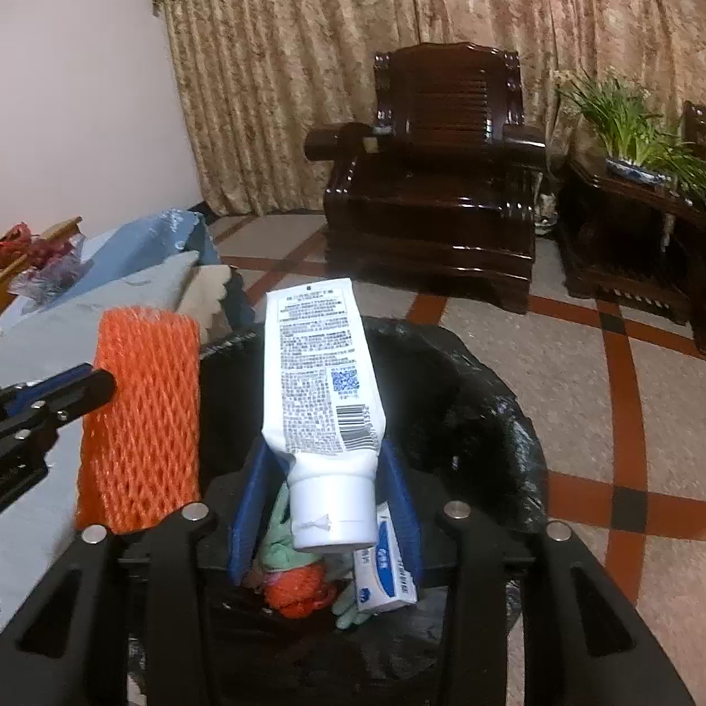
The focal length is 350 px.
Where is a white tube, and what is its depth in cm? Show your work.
Position in the image: (319, 389)
Edges: (263, 433), (381, 405)
Size in the image = √((381 - 263)² + (433 - 405)²) = 121 px
Physical size ≈ 4.4 cm
Depth = focal length × physical size / size in the image = 350 × 4.4 / 121 = 12.7 cm
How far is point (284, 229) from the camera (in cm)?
198.0
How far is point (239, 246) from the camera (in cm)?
191.1
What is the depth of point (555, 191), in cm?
126.1
